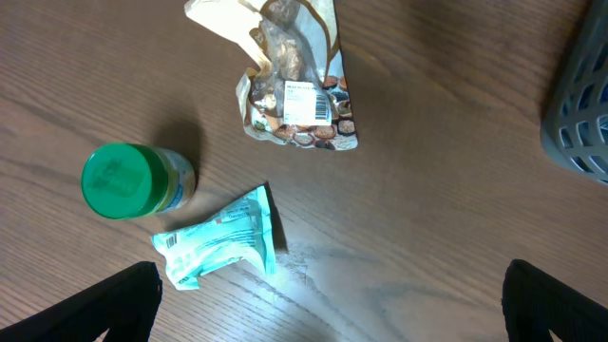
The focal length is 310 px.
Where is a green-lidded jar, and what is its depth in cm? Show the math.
Location: (138, 181)
Endpoints: (138, 144), (138, 217)
Span in pixels = 217 − 144 = 73 px
Real span ≈ 6.1 cm
Distance from the camera = focal length × real span ÷ span in pixels = 310 × 6.1 ÷ 73 = 25.9 cm
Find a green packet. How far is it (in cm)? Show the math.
Location: (231, 237)
Endpoints: (166, 274), (271, 227)
Span in pixels = √((271 − 166)² + (274 − 227)²) = 115 px
Real span ≈ 11.0 cm
Distance from the camera = focal length × real span ÷ span in pixels = 310 × 11.0 ÷ 115 = 29.7 cm
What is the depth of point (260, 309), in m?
0.326
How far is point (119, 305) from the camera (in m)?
0.074
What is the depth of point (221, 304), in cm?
33.1
